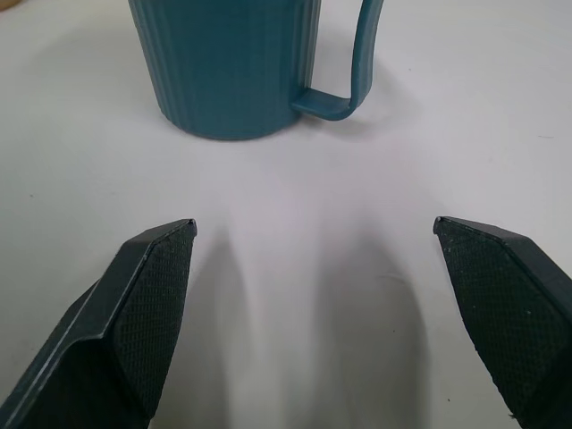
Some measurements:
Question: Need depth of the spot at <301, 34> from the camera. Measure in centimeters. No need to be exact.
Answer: about 13 centimeters

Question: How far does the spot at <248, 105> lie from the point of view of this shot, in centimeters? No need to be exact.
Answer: about 14 centimeters

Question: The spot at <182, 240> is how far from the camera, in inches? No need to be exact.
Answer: about 4 inches

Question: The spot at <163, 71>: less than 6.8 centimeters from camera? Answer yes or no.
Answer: no

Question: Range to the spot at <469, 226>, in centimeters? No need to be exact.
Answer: about 9 centimeters

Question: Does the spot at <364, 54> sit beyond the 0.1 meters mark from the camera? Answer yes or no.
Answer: yes

